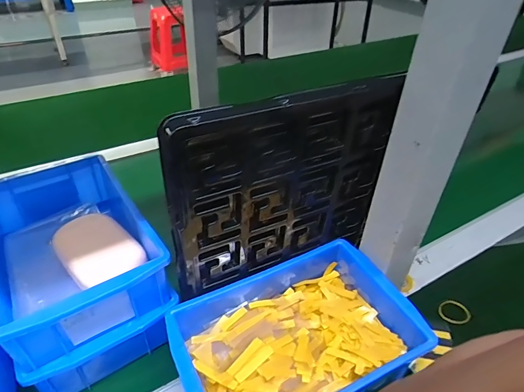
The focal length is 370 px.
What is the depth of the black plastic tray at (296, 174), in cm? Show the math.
Endpoints: (157, 135), (403, 88)
Physical size ≈ 20.8 cm
Size in the image = √((403 - 157)² + (135 - 88)²) = 250 px
Depth = focal length · physical size / size in the image = 370 · 20.8 / 250 = 30.8 cm
